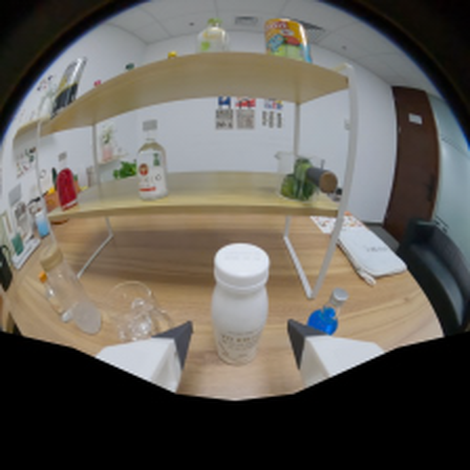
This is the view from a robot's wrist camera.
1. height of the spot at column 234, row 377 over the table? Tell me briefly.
Its height is 0.0 centimetres.
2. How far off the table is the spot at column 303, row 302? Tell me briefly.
It's 0.0 centimetres up.
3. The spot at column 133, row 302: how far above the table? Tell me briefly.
Its height is 4.8 centimetres.
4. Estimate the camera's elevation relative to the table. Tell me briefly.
It's 22.8 centimetres up.
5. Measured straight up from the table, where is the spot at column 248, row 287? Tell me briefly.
It's 14.2 centimetres up.
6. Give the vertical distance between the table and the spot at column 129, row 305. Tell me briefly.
Its height is 4.4 centimetres.
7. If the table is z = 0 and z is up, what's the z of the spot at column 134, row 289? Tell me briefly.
It's 6.9 centimetres up.
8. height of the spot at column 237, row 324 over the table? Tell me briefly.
It's 10.5 centimetres up.
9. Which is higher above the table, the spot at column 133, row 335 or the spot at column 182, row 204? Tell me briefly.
It's the spot at column 182, row 204.
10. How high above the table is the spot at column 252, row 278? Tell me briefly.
It's 15.0 centimetres up.
